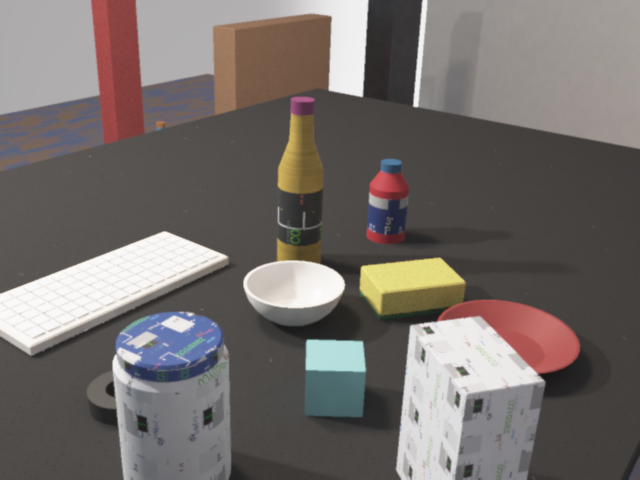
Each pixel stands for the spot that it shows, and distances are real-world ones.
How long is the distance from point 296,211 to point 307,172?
2.16 inches

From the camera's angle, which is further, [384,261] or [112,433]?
[384,261]

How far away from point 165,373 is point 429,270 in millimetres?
462

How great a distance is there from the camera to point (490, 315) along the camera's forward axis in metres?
0.866

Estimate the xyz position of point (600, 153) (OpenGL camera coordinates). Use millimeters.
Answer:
(605, 186, -1553)

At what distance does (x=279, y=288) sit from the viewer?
906mm

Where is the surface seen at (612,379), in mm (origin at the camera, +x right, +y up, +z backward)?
(314, -150, -774)

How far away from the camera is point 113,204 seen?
1187 millimetres

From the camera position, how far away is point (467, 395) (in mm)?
492

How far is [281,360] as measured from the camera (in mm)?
785

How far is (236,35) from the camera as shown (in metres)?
2.981

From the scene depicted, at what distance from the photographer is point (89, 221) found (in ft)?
3.671

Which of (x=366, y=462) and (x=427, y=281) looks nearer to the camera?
(x=366, y=462)

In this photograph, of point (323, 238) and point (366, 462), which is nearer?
point (366, 462)

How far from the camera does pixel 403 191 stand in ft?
3.450

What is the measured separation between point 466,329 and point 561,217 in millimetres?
702

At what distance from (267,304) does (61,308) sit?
0.799ft

